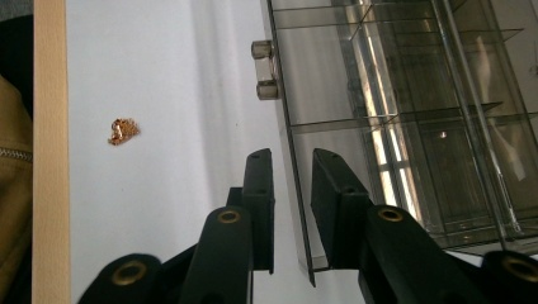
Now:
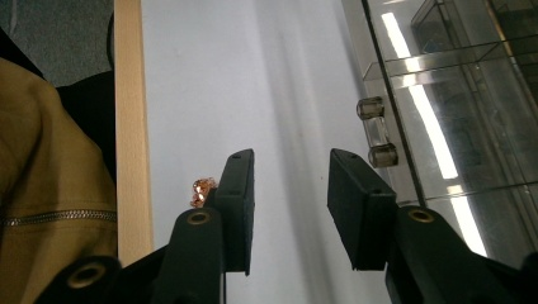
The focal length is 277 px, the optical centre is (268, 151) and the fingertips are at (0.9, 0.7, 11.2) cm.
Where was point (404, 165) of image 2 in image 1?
[281, 99]
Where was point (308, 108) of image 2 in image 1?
[230, 61]
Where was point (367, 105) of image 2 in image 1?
[258, 46]
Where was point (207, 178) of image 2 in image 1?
[127, 119]
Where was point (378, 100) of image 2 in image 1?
[269, 43]
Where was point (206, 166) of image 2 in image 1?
[126, 107]
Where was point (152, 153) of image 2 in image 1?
[71, 93]
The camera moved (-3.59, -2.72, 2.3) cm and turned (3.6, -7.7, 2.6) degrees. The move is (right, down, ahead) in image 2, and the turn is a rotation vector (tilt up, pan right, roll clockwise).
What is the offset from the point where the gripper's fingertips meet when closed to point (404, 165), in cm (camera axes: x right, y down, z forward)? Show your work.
Match in image 1: (281, 99)
Lens distortion: small
Corrected for the turn = (281, 99) rotated by (-3.6, 7.7, -2.6) degrees = (316, 115)
Shift in x = 316 − 404 = -88 px
Pixels from centre = 316 − 268 = 48 px
Depth = (focal length × move right − pixels from centre × move ahead) ÷ shift = (277 × (-3.59) − 48 × 2.3) ÷ (-88) = (-994.43 − 110.4) ÷ (-88) = -1104.83 ÷ (-88) = 12.6 cm
Right of the camera = (x − centre x) × depth ÷ focal length = (404 − 268) × 12.6 ÷ 277 = 6.2 cm
Down from the camera = (y − centre y) × depth ÷ focal length = (165 − 151) × 12.6 ÷ 277 = 0.6 cm
From the fingertips = (right, down, depth) − fingertips = (6.2, 0.6, 12.6) − (0.9, 0.7, 11.2) = (5.3, -0.1, 1.4) cm
Between the fingers? no
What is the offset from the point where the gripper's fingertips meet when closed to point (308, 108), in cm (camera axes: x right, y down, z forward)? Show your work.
Match in image 1: (230, 61)
Lens distortion: small
Corrected for the turn = (230, 61) rotated by (-3.6, 7.7, -2.6) degrees = (264, 82)
Shift in x = 264 − 308 = -44 px
Pixels from centre = 264 − 268 = -4 px
Depth = (focal length × move right − pixels from centre × move ahead) ÷ shift = (277 × (-3.59) − (-4) × 2.3) ÷ (-44) = (-994.43 − (-9.2)) ÷ (-44) = -985.23 ÷ (-44) = 22.4 cm
Right of the camera = (x − centre x) × depth ÷ focal length = (308 − 268) × 22.4 ÷ 277 = 3.2 cm
Down from the camera = (y − centre y) × depth ÷ focal length = (108 − 151) × 22.4 ÷ 277 = -3.5 cm
From the fingertips = (right, down, depth) − fingertips = (3.2, -3.5, 22.4) − (0.9, 0.7, 11.2) = (2.3, -4.2, 11.2) cm
Between the fingers? no
